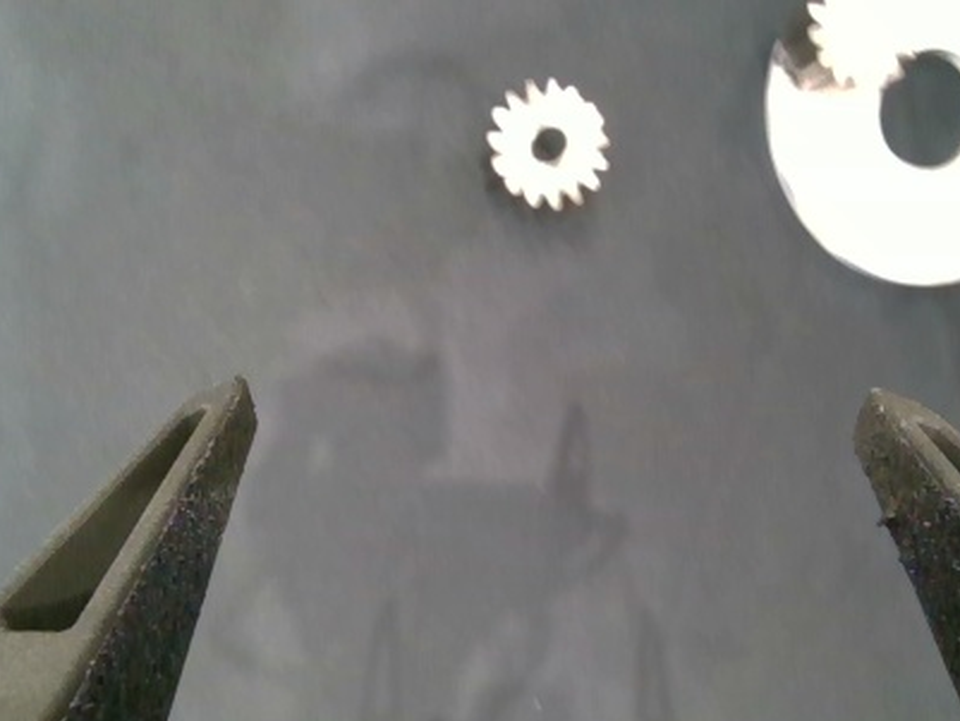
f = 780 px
Operator: will need to grip the smaller gear near 547,140, how wide is it
No need to be exact.
Robot: Close to 0.04 meters.
